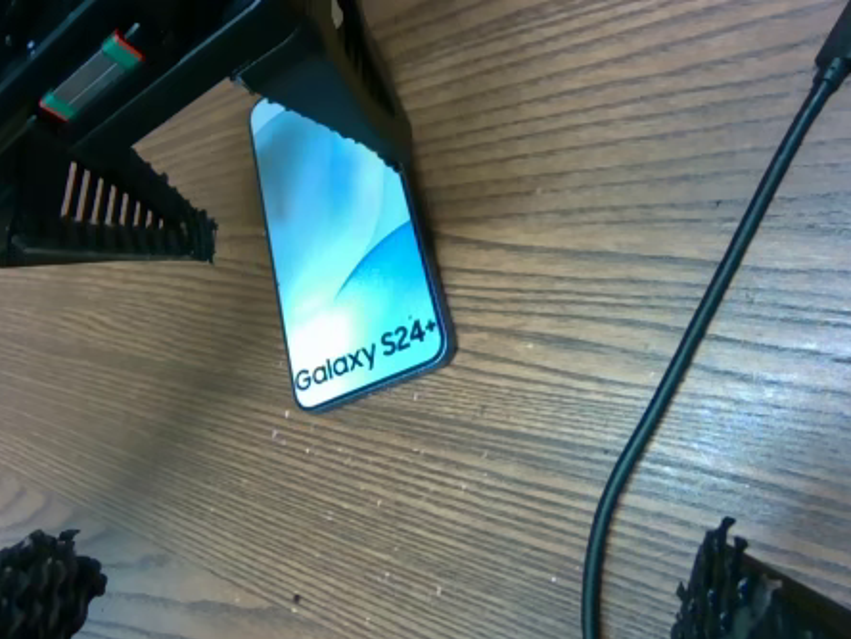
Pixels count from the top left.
Relative to the end effector, the phone near (x=359, y=286) falls on the left.
Ignoring sideways offset, the phone near (x=359, y=286) is ahead of the fingertips along the gripper's pointing direction by 16.6 cm.
